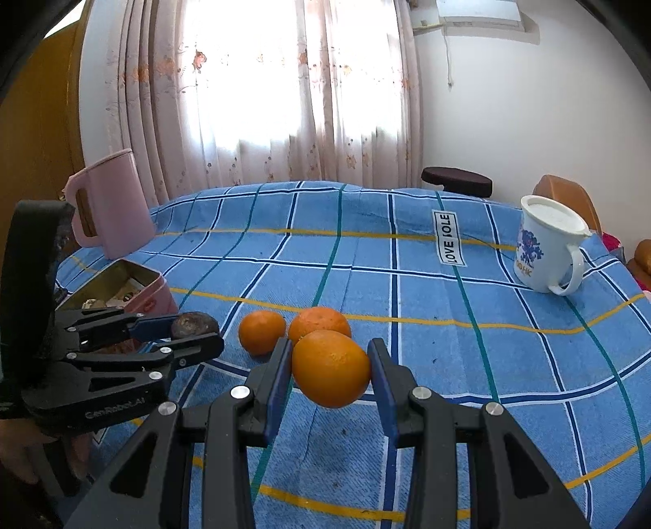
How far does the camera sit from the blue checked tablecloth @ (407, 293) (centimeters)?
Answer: approx. 24 centimeters
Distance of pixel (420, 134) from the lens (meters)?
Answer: approx. 1.94 meters
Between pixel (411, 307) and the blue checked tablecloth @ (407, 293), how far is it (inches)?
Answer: approx. 1 inch
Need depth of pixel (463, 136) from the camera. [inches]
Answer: approx. 71 inches
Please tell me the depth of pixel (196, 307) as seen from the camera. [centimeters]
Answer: approx. 24 centimeters
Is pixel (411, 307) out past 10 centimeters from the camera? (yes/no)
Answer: yes
